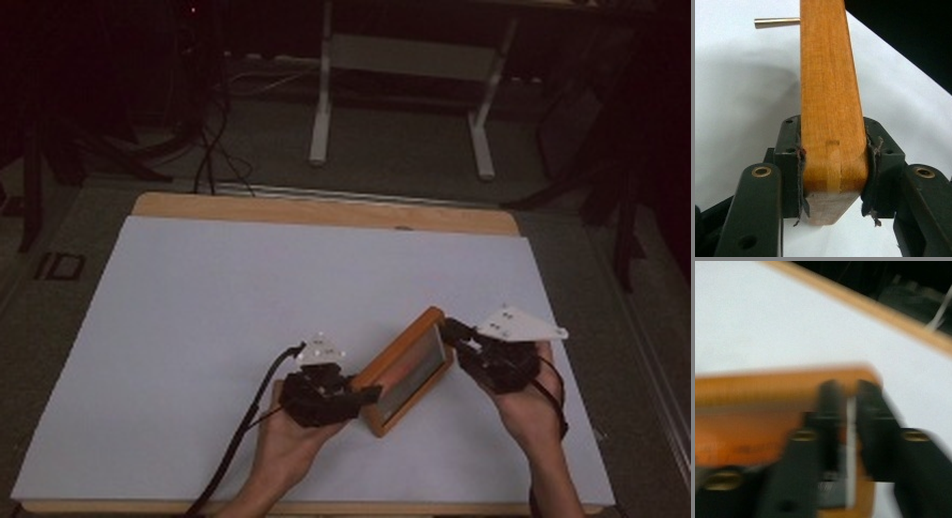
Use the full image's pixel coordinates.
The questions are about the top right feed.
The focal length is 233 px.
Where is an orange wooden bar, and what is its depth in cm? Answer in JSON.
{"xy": [829, 80], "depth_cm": 9.3}
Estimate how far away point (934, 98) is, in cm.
35.5
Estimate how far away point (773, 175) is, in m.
0.07
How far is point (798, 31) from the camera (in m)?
0.32
